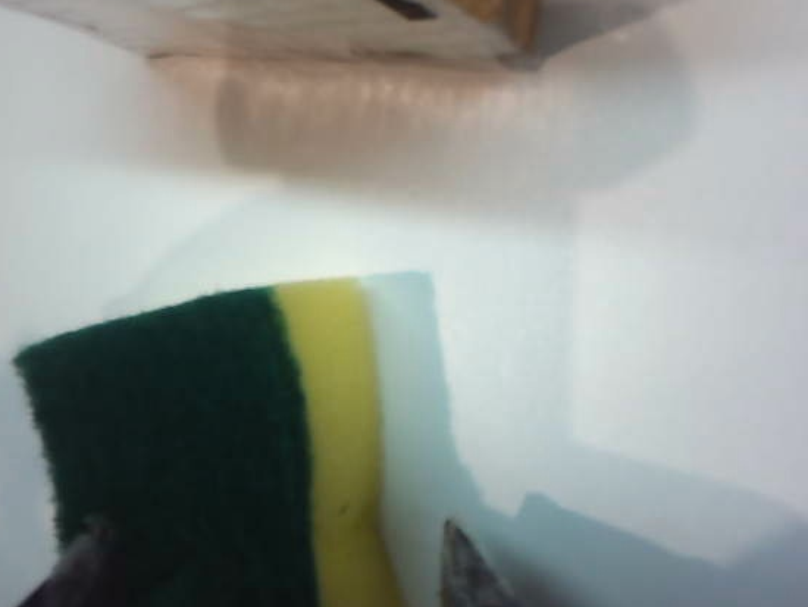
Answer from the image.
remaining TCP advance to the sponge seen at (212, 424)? Roughly 0.9 inches ahead of the tips.
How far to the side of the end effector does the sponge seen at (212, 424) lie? 0.6 inches left or so.
